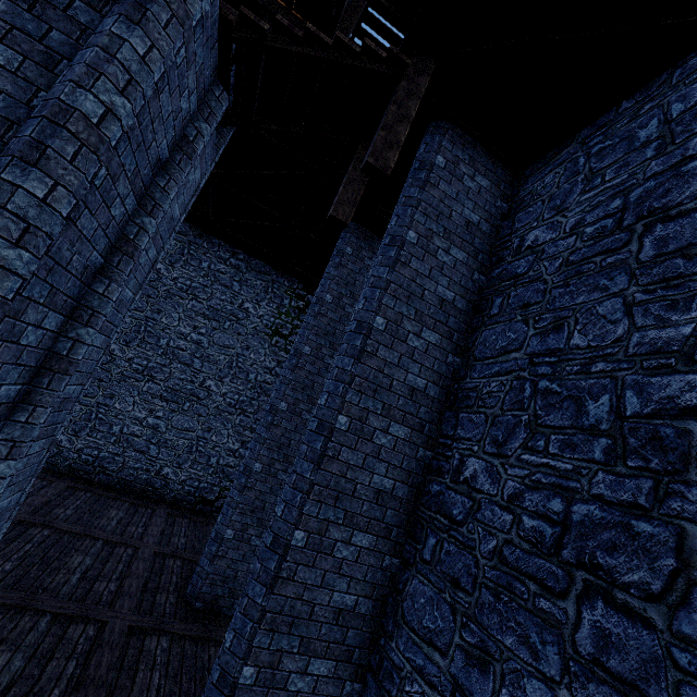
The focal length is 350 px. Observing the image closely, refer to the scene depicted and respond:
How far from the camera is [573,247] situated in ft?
14.5

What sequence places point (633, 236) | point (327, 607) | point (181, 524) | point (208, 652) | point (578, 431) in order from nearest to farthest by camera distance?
point (578, 431), point (633, 236), point (327, 607), point (208, 652), point (181, 524)

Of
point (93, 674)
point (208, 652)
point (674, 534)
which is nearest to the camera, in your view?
point (674, 534)

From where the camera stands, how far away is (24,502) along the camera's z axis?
28.9 ft

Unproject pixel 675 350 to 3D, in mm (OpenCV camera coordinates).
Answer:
(2740, 14, 2918)

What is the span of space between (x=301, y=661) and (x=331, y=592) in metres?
0.79

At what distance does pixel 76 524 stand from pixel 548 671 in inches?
415

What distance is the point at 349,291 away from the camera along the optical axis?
939 cm

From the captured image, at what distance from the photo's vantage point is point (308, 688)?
164 inches

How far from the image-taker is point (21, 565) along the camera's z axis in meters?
6.61

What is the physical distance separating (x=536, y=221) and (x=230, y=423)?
12.3 metres

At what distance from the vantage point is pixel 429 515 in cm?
464

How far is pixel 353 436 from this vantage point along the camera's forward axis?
470 centimetres

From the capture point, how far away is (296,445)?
847 centimetres

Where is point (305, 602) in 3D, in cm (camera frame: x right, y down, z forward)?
(-53, 311, 426)

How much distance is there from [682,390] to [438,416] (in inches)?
113

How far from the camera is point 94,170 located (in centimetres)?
290

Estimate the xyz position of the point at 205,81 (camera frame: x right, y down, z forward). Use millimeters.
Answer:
(-1738, -3246, 4230)

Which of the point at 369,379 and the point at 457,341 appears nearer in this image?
the point at 369,379

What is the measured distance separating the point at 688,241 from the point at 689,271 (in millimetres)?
345

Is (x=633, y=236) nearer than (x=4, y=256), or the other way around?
(x=4, y=256)

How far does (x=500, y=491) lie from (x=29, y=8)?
630cm

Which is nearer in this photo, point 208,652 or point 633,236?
point 633,236
